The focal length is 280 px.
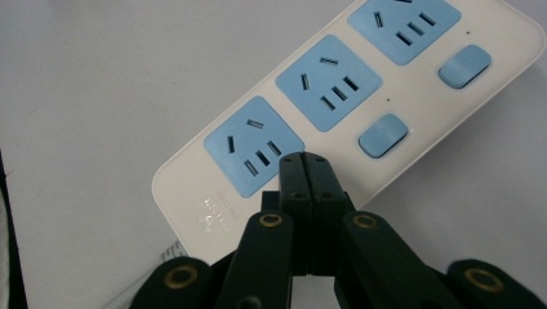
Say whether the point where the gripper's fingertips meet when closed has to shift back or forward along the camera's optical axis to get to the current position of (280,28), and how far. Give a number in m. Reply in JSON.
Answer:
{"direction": "forward", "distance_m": 0.053}

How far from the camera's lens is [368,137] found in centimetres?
11.0

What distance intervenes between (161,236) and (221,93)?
8.7 cm

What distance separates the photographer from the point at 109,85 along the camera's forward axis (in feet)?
0.61

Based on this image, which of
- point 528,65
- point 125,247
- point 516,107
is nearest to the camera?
point 528,65

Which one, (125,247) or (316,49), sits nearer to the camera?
(316,49)

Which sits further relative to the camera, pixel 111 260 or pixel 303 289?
pixel 111 260

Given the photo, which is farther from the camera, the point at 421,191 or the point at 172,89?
the point at 172,89

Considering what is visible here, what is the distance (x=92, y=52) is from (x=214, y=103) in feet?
0.35

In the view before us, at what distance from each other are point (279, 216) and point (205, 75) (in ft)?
0.41

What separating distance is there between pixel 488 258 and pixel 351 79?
0.10 m

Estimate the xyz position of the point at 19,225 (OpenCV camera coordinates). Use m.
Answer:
(-0.159, 0.045, 0.175)

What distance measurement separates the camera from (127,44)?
7.46 inches

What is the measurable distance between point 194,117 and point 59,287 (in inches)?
4.85

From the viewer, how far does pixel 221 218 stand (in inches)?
4.58

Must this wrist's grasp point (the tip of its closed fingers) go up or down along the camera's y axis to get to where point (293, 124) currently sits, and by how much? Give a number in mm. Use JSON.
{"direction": "up", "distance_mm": 19}

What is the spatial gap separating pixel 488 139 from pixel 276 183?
0.328 feet

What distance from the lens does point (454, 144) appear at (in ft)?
0.43

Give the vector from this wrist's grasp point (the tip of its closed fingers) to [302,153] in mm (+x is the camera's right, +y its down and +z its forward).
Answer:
(3, -7, 3)

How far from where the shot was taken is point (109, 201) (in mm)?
164

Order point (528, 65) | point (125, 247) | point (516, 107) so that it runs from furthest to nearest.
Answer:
point (125, 247), point (516, 107), point (528, 65)

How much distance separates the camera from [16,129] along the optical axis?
0.637 feet

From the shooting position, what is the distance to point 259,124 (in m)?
0.12

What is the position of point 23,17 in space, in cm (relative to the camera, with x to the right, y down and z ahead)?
(-19.7, -10.8, 22.0)

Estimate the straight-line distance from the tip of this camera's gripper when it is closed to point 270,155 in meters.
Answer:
0.01

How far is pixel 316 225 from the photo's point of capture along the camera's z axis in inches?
2.90

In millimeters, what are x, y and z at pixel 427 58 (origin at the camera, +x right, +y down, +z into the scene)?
(63, -39, 113)
